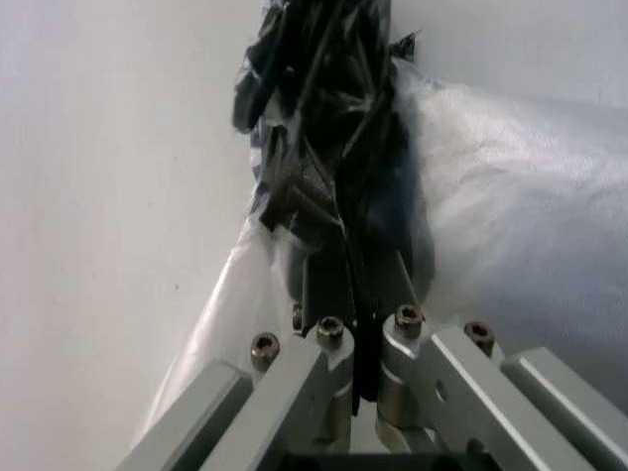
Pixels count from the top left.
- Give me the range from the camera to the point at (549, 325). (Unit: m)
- 0.095 m.
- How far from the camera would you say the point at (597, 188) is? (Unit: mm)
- Roughly 92 mm.
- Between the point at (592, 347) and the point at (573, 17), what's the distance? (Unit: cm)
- Estimated: 9.1 cm.
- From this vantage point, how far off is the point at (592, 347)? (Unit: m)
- About 0.089 m.
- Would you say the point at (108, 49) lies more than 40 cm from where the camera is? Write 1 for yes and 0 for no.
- 0
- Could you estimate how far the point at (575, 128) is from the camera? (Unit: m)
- I'd say 0.105 m.
